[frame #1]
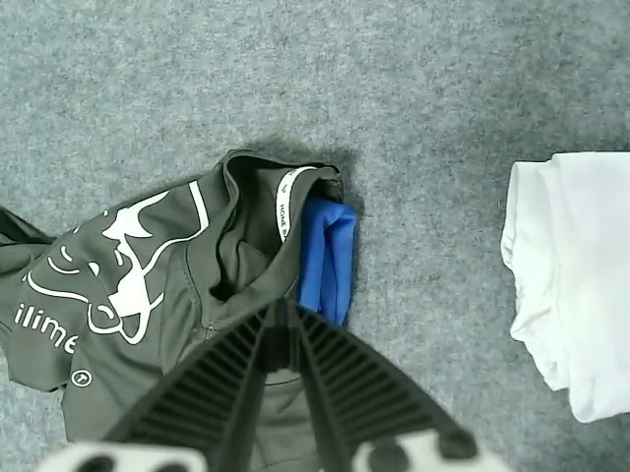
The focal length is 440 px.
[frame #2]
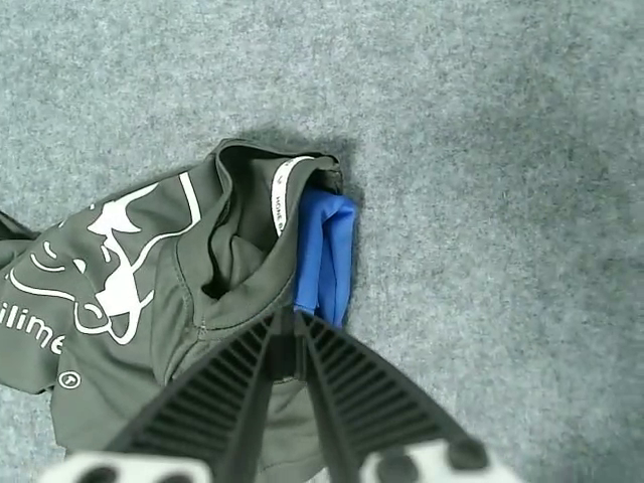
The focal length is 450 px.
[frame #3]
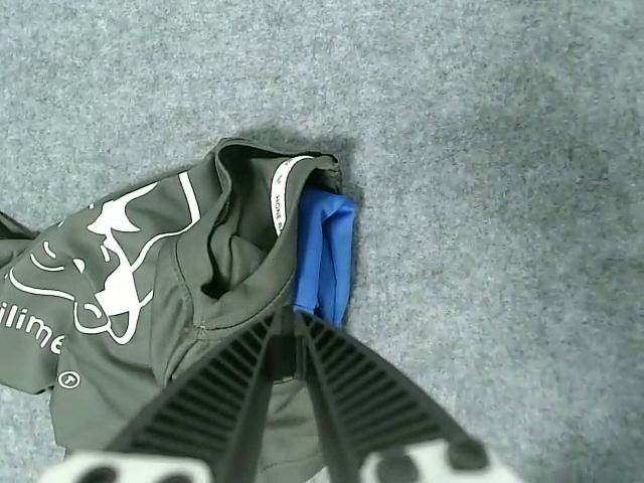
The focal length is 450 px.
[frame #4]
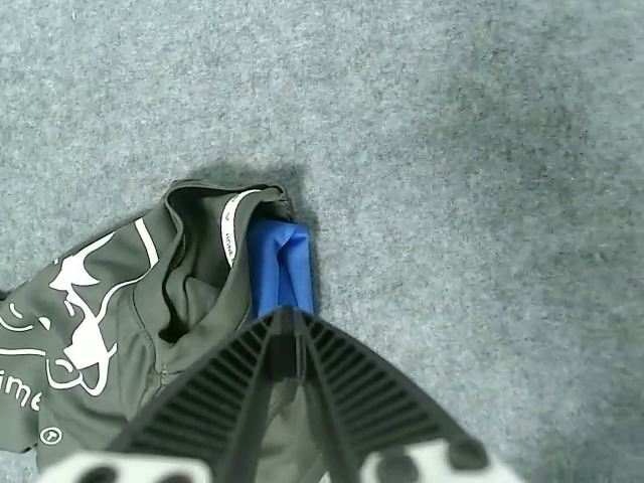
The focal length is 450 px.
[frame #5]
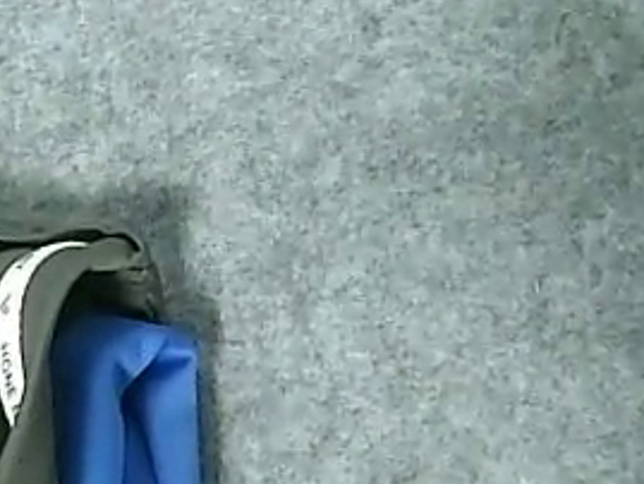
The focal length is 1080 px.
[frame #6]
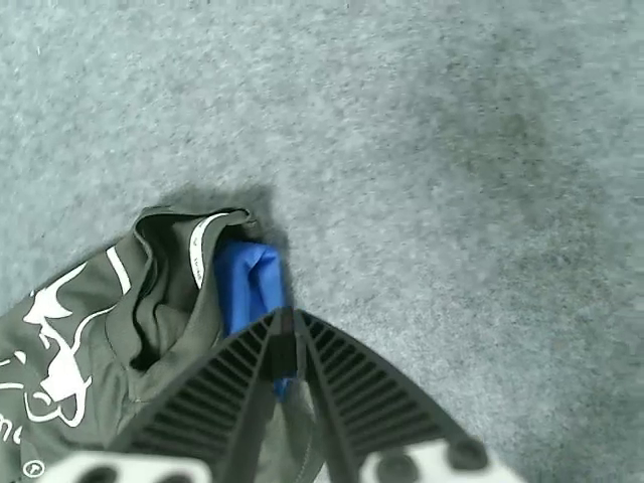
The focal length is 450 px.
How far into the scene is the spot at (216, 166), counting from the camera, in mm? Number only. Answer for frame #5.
290

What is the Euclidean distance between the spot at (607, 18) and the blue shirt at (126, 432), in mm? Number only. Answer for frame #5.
158

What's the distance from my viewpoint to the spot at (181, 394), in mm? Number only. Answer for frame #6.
93

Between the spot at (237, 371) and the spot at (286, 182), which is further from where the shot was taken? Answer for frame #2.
spot at (286, 182)

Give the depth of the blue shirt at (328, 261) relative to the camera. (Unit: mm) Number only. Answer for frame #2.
259

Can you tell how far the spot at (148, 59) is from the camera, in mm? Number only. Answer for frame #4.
313

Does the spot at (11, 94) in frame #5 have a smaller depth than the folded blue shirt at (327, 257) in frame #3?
Nope

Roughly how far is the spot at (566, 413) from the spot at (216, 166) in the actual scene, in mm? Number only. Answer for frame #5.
110

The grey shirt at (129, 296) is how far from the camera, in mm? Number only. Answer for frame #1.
265

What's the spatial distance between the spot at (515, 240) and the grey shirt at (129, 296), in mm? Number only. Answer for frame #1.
229

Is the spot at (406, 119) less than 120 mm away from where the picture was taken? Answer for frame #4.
Nope

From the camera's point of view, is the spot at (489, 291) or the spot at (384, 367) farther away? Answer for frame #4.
spot at (489, 291)

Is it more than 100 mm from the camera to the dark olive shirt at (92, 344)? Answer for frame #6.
Yep

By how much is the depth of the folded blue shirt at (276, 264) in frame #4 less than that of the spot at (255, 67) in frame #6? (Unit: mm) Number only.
41

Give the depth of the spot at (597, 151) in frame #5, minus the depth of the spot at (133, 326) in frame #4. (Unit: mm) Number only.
46

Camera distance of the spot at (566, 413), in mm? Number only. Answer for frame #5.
274

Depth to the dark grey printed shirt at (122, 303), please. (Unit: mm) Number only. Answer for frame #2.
258

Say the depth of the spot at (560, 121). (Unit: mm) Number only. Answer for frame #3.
259

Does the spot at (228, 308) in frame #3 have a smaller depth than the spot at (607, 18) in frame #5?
Yep

